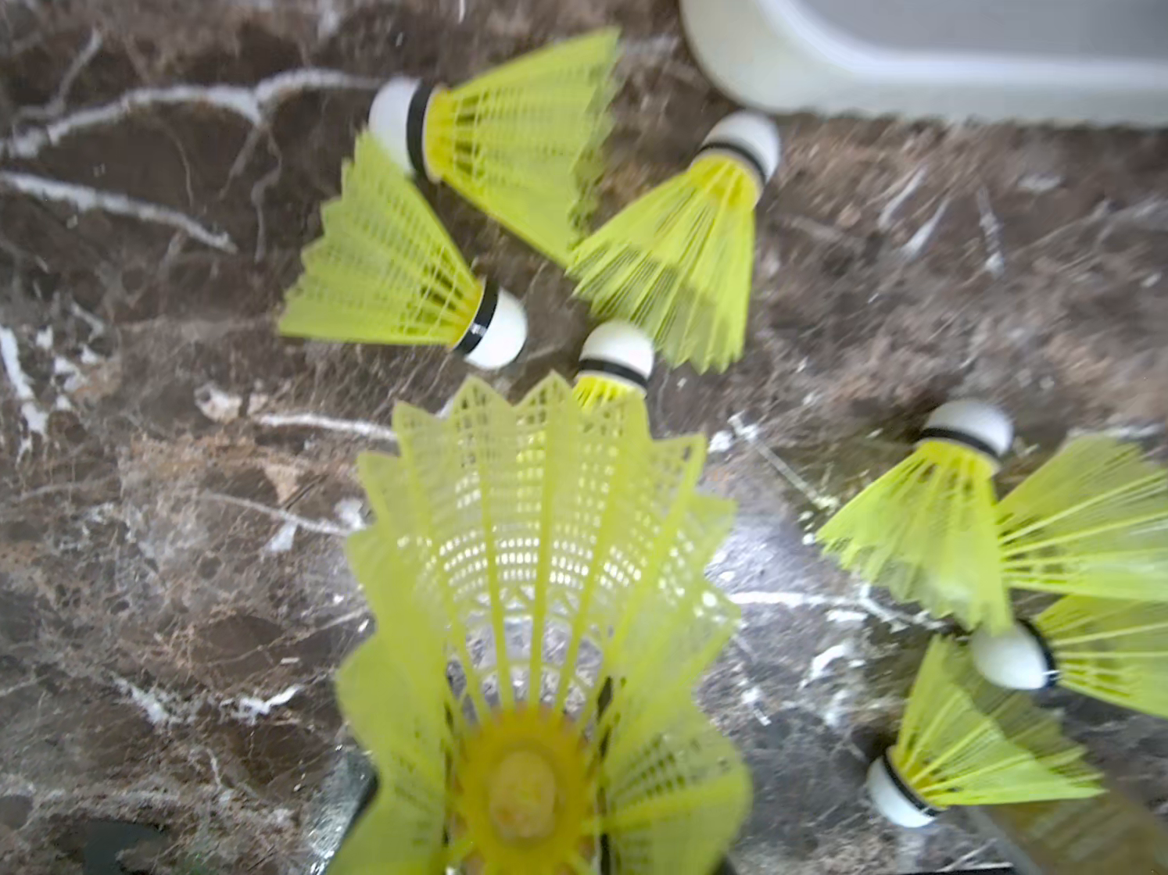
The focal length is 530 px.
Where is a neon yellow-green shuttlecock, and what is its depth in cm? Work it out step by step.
Position in the image: (1099, 531)
Opposite edges: (1109, 596), (1121, 443)
Apparent size = √((1121 − 1109)² + (596 − 443)²) = 153 px
Physical size ≈ 5.5 cm
Depth = focal length × physical size ÷ apparent size = 530 × 5.5 ÷ 153 = 19.1 cm
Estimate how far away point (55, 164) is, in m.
0.18
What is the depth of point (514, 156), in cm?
15.2
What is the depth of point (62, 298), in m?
0.19
